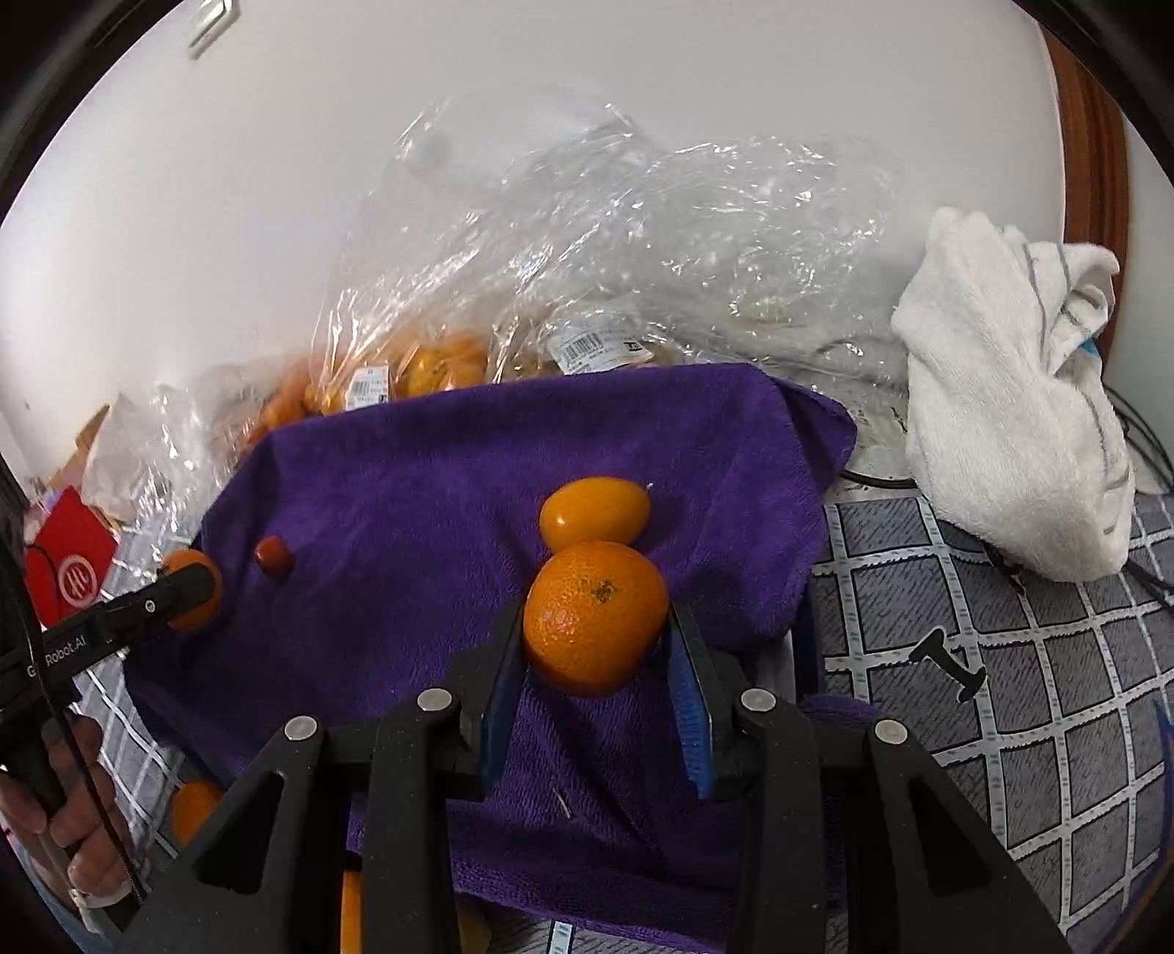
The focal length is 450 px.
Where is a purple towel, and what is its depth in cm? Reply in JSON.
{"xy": [441, 514], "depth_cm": 21.2}
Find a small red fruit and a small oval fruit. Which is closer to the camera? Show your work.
Small red fruit: at (273, 555), depth ≈ 19.5 cm
Small oval fruit: at (594, 512), depth ≈ 15.9 cm
Depths: 15.9 < 19.5
Closer to the camera: small oval fruit
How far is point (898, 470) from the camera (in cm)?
17.5
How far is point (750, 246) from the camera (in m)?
0.239
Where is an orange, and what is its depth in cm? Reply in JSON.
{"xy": [596, 618], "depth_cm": 9.9}
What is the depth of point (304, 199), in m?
0.285
